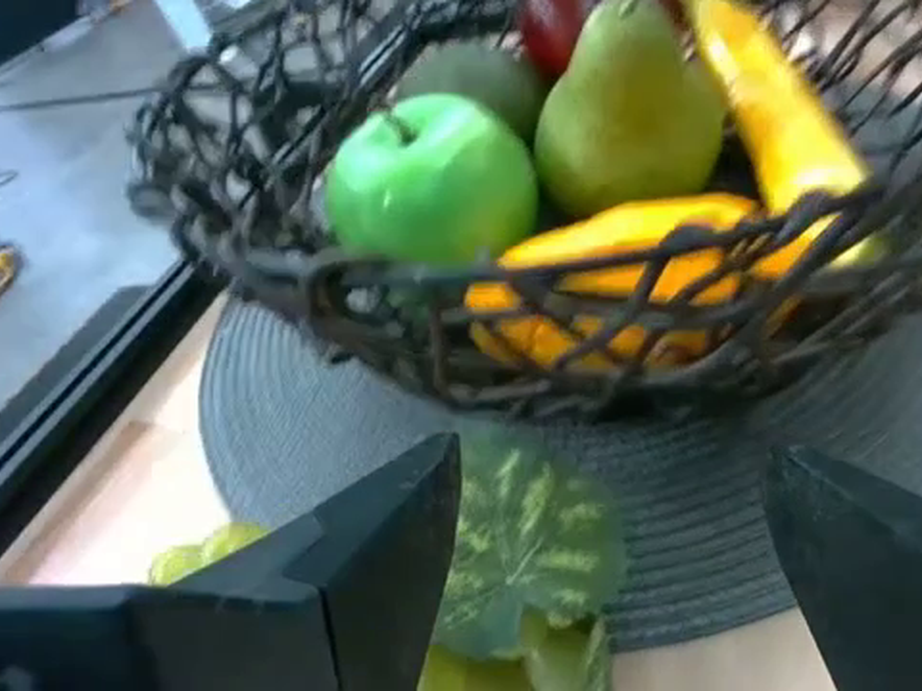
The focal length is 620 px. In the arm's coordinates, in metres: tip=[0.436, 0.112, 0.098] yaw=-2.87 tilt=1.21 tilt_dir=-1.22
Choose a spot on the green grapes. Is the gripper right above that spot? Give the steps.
Green grapes: pixel (515, 578)
Where the gripper would land: (660, 648)
Error right in the picture ≈ -0.027 m
Error up in the picture ≈ -0.003 m
Picture right, in the arm's axes = (cos(yaw), sin(yaw)) = (cos(-2.87), sin(-2.87)) = (-0.963, -0.268)
Picture up, in the arm's axes = (-sin(yaw), cos(yaw)) = (0.268, -0.963)
Move = error right * picture right + error up * picture up = -0.027 * (-0.963, -0.268) + (-0.003) * (0.268, -0.963) = (0.025, 0.010) m
Goal = tip + move = (0.436, 0.112) + (0.025, 0.010) = (0.461, 0.122) m
Distance to move = sqrt(0.025^2 + 0.010^2) = 0.027 m
Lined up (within 0.02 m)? 0.027 >= 0.02, so no
